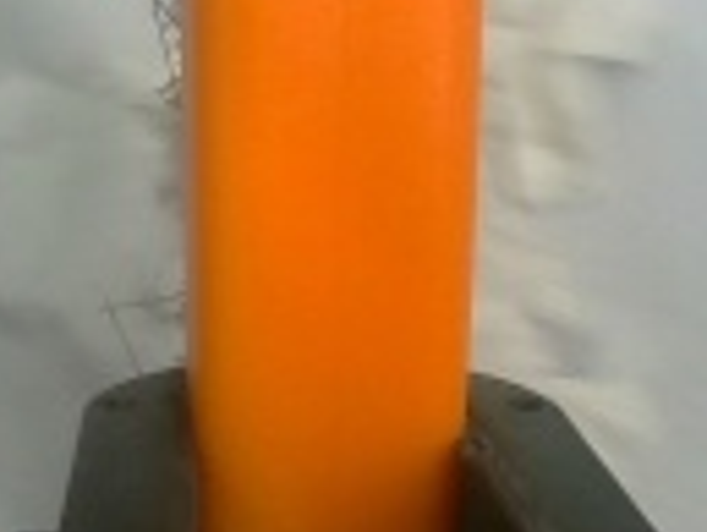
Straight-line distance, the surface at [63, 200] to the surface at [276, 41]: 5.6 in.
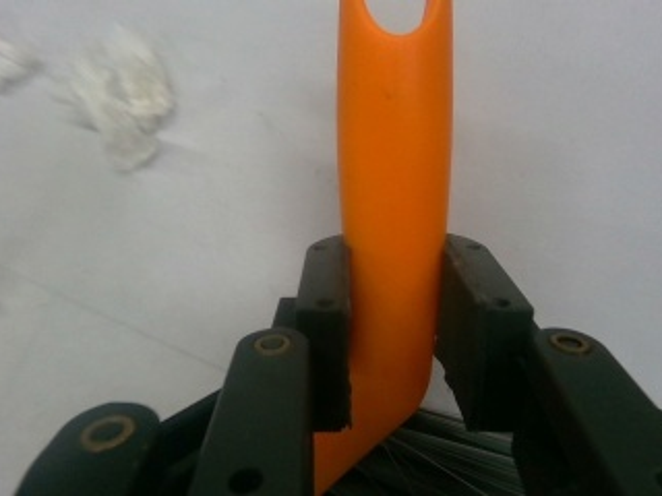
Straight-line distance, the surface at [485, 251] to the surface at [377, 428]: 1.9 in.
